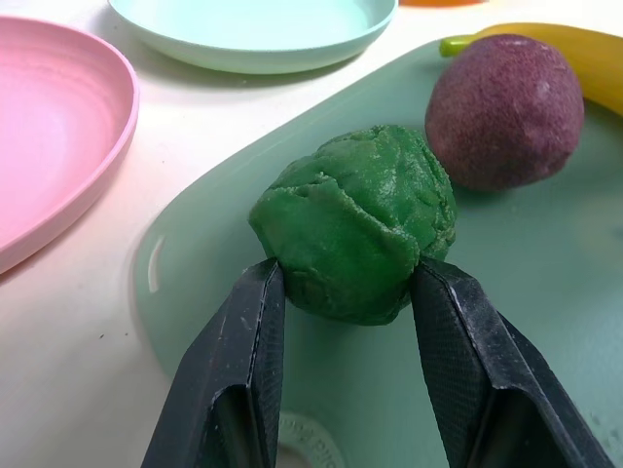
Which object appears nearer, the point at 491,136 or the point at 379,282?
the point at 379,282

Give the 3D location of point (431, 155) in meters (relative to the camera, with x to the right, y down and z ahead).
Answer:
(0.032, -0.021, 0.103)

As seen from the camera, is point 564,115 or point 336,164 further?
point 564,115

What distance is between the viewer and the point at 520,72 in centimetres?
13.1

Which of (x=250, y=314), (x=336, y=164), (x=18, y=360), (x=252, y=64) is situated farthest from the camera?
(x=252, y=64)

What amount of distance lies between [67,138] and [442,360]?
0.189m

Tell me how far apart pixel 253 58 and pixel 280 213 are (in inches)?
5.77

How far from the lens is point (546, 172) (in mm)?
142

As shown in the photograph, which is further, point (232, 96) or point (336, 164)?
point (232, 96)

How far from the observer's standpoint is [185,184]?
0.552 feet

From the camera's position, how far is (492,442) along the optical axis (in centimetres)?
6.1

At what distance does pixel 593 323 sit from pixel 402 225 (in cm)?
9.2

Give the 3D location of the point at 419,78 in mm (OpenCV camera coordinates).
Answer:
(65, -96, 233)

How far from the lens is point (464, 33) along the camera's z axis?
287mm

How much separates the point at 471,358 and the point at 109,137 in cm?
17.9

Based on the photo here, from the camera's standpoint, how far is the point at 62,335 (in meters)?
0.123

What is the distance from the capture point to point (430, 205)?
0.304ft

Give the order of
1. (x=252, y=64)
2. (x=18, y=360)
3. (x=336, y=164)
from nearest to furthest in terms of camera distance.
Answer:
(x=336, y=164), (x=18, y=360), (x=252, y=64)

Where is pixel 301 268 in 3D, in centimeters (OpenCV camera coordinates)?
(-0.2, 0.8, 8.8)

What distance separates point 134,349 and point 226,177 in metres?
0.080

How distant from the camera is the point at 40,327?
0.124 m

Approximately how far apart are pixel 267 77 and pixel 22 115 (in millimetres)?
129

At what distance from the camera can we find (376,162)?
9.0cm
